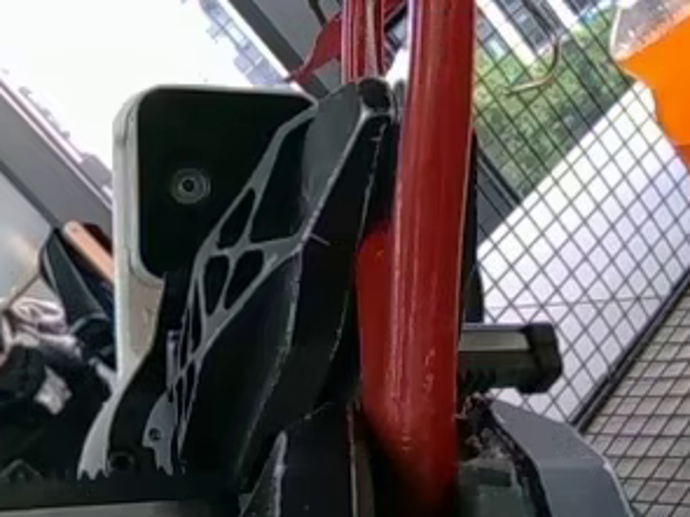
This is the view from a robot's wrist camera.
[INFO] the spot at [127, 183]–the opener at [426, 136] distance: 125 mm
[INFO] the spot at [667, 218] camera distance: 541 mm
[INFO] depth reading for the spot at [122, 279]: 193 mm
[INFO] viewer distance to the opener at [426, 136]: 81 mm
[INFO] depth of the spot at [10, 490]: 125 mm
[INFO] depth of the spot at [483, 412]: 86 mm
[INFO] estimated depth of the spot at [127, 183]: 194 mm
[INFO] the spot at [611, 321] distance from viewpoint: 493 mm
